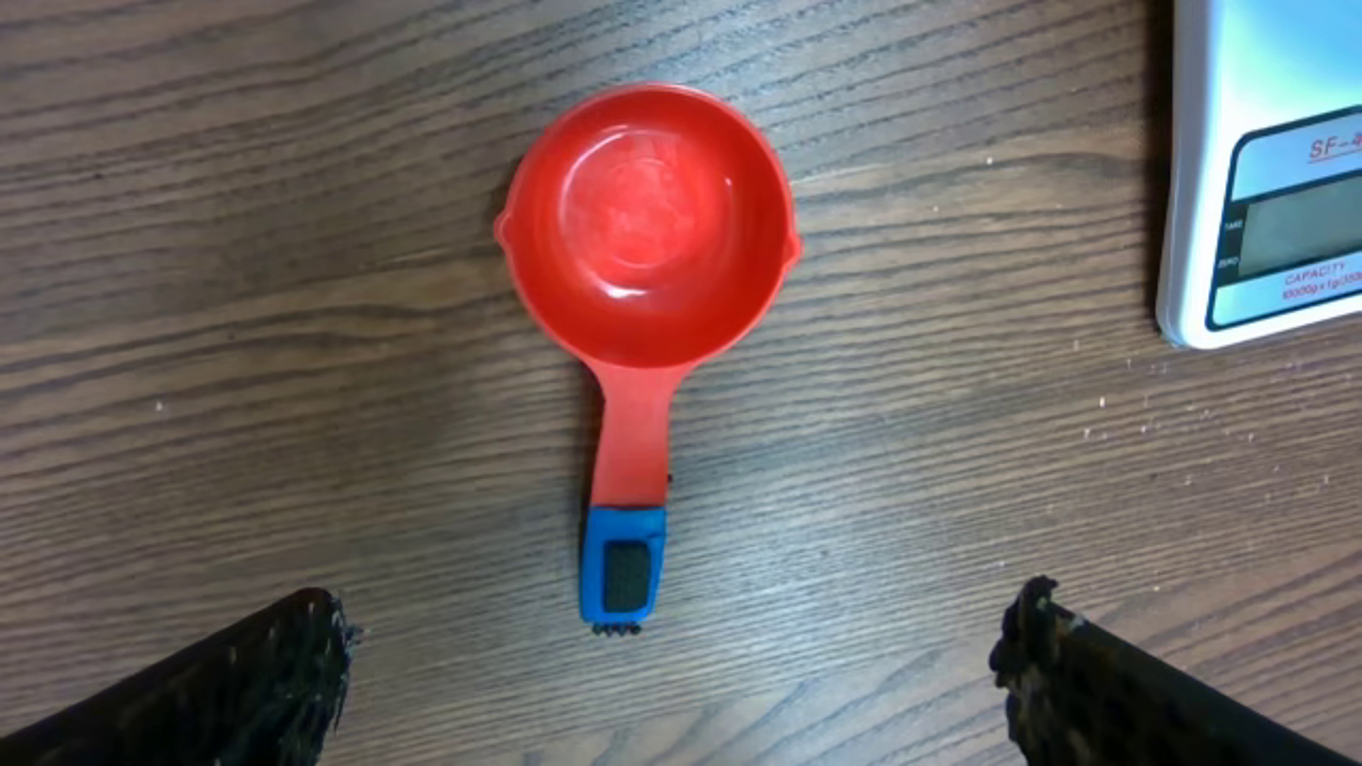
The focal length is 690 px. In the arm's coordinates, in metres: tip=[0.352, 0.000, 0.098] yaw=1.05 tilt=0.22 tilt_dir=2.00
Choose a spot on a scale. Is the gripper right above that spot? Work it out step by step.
Scale: pixel (1260, 275)
Where the gripper would land: (638, 430)
Error right in the image ≈ 0.175 m
Error up in the image ≈ 0.037 m
Image right, in the arm's axes = (cos(yaw), sin(yaw)) = (cos(1.05), sin(1.05)) = (0.498, 0.867)
Image up, in the arm's axes = (-sin(yaw), cos(yaw)) = (-0.867, 0.498)
Move = error right × image right + error up × image up = 0.175 × (0.498, 0.867) + 0.037 × (-0.867, 0.498) = (0.055, 0.170) m
New position = tip + move = (0.352, 0.000) + (0.055, 0.170) = (0.407, 0.170) m
Length of the move = √(0.055² + 0.170²) = 0.179 m
Lined up (within 0.02 m)? 0.179 ≥ 0.02, so no
